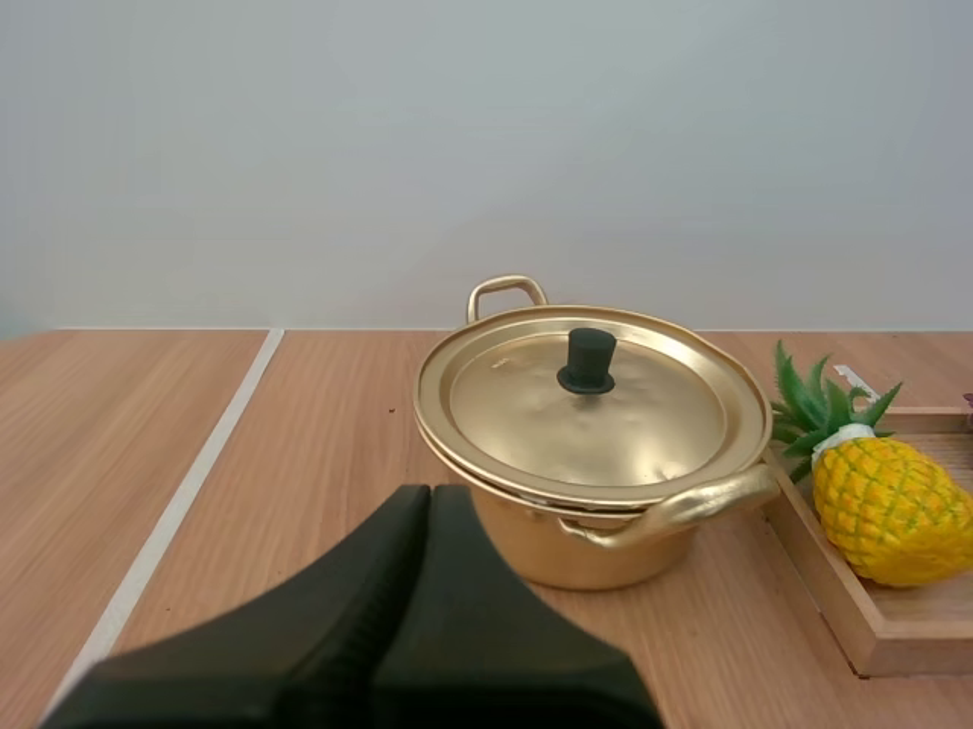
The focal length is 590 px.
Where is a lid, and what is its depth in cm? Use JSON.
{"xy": [572, 406], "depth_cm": 27.0}
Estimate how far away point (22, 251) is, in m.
0.446
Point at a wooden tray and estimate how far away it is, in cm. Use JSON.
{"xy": [914, 631], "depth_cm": 23.2}
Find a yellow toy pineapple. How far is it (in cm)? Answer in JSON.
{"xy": [893, 512], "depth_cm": 24.2}
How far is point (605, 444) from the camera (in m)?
0.251
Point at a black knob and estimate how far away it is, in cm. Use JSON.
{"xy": [586, 375], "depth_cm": 27.8}
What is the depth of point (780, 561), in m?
0.293
